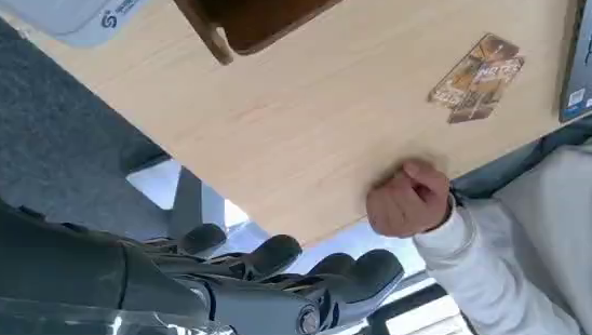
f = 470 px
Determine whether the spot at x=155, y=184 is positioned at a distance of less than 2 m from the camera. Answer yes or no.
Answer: Yes.
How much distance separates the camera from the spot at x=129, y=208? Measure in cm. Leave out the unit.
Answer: 176.4
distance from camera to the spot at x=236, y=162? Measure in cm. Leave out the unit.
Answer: 45.5
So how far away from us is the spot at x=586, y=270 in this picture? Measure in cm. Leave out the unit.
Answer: 83.5
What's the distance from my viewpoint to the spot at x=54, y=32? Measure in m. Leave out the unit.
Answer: 0.259
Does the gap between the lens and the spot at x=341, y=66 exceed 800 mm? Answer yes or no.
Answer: No.
